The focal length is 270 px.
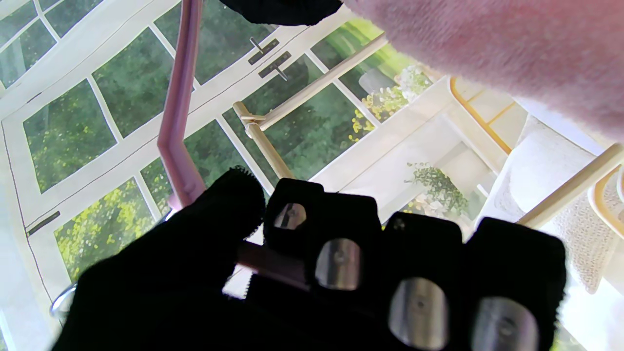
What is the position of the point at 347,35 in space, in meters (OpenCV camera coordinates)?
(0.058, -0.282, 0.530)

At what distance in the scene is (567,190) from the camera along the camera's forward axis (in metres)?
0.238

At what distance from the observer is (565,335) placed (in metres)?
0.373

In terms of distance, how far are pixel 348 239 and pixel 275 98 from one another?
475 millimetres

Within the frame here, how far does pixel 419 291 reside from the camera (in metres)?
0.057

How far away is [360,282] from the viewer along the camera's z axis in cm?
6.3

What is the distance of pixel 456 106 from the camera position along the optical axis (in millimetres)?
485

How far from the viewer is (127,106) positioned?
53.9 cm

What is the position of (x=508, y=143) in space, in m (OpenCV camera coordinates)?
(0.330, -0.059, 0.462)

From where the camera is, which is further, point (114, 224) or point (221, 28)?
point (221, 28)

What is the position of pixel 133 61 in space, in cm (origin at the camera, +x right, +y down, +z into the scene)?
(-40.0, -24.9, 56.7)

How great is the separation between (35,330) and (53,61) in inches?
22.13

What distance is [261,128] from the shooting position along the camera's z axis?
0.361 m

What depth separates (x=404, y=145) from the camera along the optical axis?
1.546 ft

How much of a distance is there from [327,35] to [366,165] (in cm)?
28.1

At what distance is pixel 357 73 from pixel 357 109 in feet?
0.245

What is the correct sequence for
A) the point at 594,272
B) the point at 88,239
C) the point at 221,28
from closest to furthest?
1. the point at 594,272
2. the point at 88,239
3. the point at 221,28

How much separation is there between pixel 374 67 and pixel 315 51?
0.390 feet

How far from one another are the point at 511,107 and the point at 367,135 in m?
0.264

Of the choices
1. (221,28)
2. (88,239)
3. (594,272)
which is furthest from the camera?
(221,28)

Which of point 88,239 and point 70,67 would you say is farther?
point 70,67

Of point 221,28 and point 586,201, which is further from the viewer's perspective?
point 221,28

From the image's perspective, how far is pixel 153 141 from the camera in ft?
1.659
